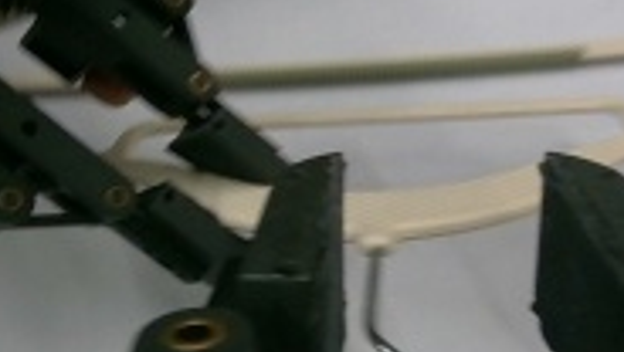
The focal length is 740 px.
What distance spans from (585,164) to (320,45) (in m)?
0.198

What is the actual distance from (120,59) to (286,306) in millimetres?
128

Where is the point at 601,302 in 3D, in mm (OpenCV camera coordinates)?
(31, 14, 76)

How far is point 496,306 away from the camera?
206 mm

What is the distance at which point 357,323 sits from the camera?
210 mm

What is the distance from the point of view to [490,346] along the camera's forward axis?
19.9 centimetres

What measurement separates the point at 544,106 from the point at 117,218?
150mm

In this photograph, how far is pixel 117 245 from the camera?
0.786 feet

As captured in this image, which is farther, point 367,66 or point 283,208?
point 367,66

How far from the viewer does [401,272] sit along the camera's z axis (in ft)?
0.716

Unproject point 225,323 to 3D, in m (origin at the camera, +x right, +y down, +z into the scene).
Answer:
(-0.008, 0.014, 0.072)

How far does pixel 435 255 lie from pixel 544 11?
0.119 m

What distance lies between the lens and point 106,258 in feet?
0.777

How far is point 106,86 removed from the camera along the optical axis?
0.666ft

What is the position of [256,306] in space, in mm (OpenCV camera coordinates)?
(-5, 13, 74)

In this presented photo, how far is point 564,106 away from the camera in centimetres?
24.7

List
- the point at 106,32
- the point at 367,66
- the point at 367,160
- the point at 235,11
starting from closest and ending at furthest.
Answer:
the point at 106,32 → the point at 367,160 → the point at 367,66 → the point at 235,11

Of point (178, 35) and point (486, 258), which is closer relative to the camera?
point (178, 35)

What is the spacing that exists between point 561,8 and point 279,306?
9.58 inches

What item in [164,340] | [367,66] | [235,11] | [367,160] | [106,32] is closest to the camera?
[164,340]

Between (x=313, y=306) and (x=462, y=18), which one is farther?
(x=462, y=18)

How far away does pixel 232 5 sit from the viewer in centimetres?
30.7

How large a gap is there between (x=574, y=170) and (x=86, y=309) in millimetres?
171
